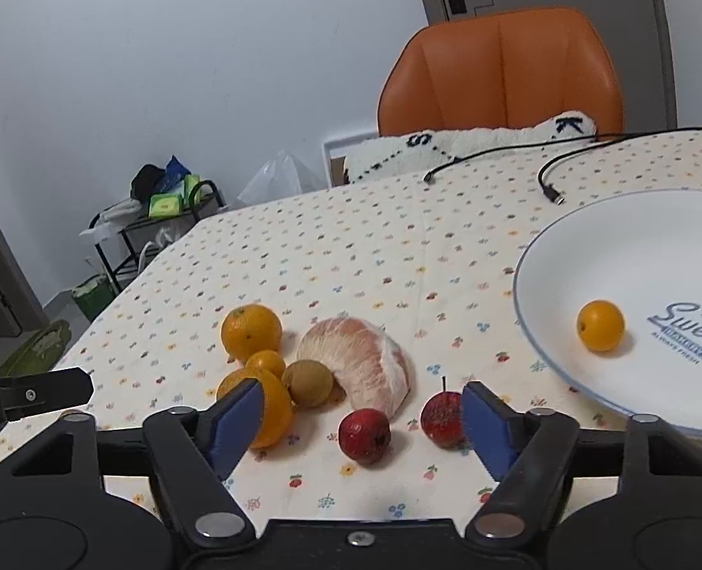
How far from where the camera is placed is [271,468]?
22.4 centimetres

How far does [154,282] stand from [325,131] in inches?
55.84

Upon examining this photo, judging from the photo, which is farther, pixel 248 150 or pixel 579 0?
pixel 248 150

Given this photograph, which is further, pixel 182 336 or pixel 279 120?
pixel 279 120

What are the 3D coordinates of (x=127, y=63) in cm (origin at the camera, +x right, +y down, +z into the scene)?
(-96.2, -94.3, 172.7)

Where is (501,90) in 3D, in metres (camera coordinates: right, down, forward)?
(0.288, -0.373, 0.833)

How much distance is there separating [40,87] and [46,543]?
253.7 cm

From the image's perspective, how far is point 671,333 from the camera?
0.684 ft

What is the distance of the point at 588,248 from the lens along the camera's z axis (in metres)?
0.264

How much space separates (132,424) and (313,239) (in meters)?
0.245

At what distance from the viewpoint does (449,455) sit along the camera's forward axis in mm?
202

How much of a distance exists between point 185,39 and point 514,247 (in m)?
1.797

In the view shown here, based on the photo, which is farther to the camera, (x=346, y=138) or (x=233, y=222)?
(x=346, y=138)

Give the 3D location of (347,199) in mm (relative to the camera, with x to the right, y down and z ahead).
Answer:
(-4, -96, 527)

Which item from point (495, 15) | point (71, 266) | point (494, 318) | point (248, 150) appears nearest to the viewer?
point (494, 318)

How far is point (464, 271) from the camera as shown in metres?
0.330

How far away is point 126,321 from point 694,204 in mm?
477

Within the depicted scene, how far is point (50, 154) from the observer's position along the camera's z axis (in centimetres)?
203.1

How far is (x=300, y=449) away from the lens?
0.231 meters

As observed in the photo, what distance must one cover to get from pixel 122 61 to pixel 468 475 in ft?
6.974

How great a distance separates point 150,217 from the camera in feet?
5.957

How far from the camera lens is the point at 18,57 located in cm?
175.7

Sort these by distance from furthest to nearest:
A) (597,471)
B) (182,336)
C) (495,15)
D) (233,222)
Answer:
(495,15)
(233,222)
(182,336)
(597,471)
